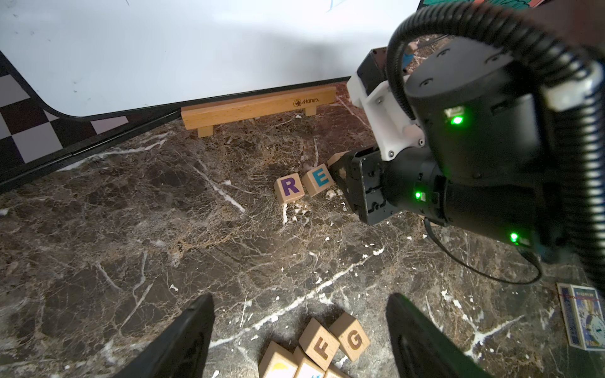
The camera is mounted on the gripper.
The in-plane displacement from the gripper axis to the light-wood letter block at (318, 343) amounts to 2.3 centimetres to the right and 16.0 centimetres down.
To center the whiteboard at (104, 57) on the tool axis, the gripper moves 16.7 centimetres to the left and 9.7 centimetres up.
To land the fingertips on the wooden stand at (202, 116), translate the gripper 10.3 centimetres to the left, 4.5 centimetres up and 17.7 centimetres forward.
